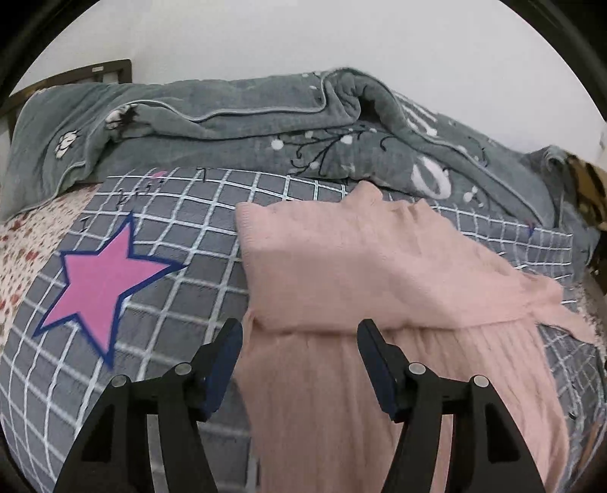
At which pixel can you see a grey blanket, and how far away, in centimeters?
(228, 125), 30.7 centimeters

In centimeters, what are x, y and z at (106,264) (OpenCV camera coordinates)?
(-20.2, 0.1, 18.2)

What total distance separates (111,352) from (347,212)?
291 mm

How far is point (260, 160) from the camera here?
332mm

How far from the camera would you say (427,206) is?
1.063 ft

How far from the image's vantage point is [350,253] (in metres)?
0.23

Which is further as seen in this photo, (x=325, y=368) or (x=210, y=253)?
(x=210, y=253)

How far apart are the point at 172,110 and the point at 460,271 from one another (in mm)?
491

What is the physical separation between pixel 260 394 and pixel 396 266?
181mm

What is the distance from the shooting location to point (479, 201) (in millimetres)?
345

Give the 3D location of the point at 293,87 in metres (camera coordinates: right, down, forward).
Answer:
(-0.012, -0.321, 0.336)

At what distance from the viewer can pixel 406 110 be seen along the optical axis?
391 millimetres

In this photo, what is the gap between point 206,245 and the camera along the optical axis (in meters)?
0.23

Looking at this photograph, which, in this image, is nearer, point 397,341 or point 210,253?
point 397,341

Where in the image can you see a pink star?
(101, 281)

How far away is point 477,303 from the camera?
207 millimetres

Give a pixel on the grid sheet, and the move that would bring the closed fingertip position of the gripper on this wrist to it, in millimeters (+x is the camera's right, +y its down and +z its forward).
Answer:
(182, 212), offset (-138, -95, 115)

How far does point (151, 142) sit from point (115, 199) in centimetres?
13.2

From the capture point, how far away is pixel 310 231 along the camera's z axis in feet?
0.81

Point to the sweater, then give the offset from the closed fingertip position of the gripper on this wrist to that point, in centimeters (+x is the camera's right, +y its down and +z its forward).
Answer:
(342, 266), offset (4.0, -3.3, 8.5)

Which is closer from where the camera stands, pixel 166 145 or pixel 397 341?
pixel 397 341
